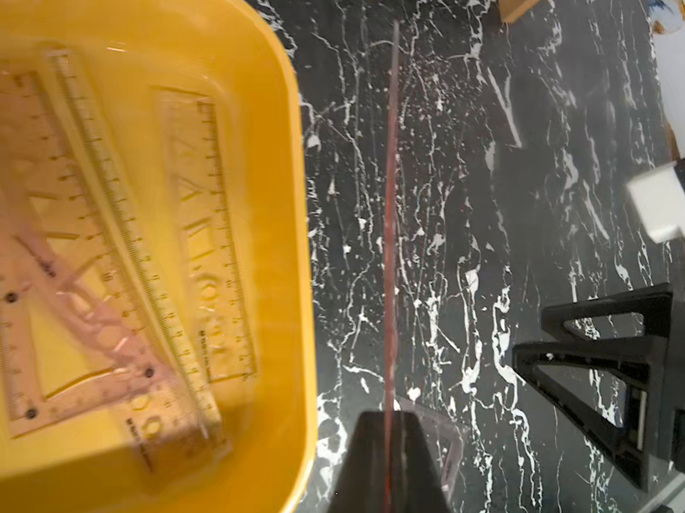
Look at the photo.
Give me a length estimate for the stencil ruler seen at 217,304. I need it in cm. Roughly is fine.
Answer:
16 cm
Depth reading at the stencil ruler seen at 217,304? I need it in cm. Roughly is fine.
Answer:
22 cm
